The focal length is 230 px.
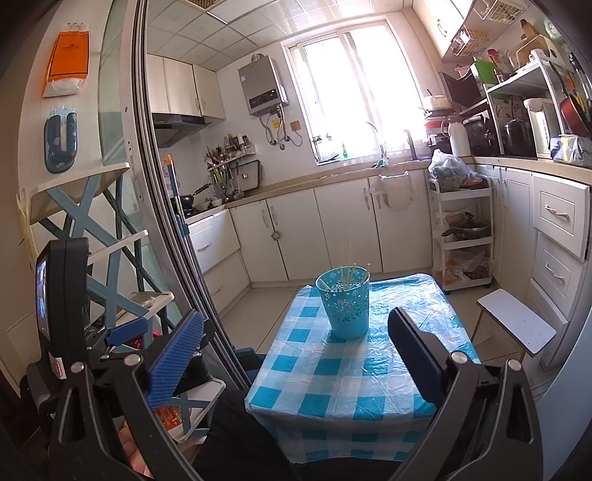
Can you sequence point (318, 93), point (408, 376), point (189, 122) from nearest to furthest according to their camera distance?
point (408, 376), point (189, 122), point (318, 93)

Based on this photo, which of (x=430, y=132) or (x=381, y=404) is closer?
(x=381, y=404)

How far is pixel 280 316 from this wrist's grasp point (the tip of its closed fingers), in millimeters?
1434

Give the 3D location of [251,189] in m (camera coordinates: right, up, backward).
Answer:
(-0.420, 0.550, -2.061)

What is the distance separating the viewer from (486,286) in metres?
1.019

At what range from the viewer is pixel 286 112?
1819mm

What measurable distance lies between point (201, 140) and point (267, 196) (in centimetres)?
120.4

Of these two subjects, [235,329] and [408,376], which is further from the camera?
[235,329]

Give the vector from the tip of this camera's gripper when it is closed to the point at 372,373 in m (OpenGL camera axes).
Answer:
(0.162, -0.232, -0.285)

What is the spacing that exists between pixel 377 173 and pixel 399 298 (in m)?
0.914

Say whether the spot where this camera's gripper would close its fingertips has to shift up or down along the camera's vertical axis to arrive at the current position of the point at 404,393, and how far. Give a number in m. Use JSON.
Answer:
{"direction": "down", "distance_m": 0.242}

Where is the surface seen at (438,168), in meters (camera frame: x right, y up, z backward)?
(0.755, 0.423, -0.983)

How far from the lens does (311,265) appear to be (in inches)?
67.01

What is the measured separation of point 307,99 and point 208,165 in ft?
3.861

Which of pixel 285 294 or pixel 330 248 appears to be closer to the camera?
pixel 330 248

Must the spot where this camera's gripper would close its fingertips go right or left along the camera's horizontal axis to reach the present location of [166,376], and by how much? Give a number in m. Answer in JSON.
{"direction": "left", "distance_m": 0.052}

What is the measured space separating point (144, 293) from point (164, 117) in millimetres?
1383

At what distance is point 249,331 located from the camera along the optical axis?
1411mm

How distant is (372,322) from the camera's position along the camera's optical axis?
58.0cm

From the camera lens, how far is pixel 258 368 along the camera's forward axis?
887 mm

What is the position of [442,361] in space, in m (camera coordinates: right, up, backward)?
(0.058, -0.045, -0.068)

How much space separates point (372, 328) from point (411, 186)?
946mm

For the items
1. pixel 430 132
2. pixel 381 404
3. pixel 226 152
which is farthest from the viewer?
pixel 226 152

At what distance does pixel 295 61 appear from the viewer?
65.20 inches

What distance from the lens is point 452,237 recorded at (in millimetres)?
1056

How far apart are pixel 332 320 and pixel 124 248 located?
0.590 metres

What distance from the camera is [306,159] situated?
1935 mm
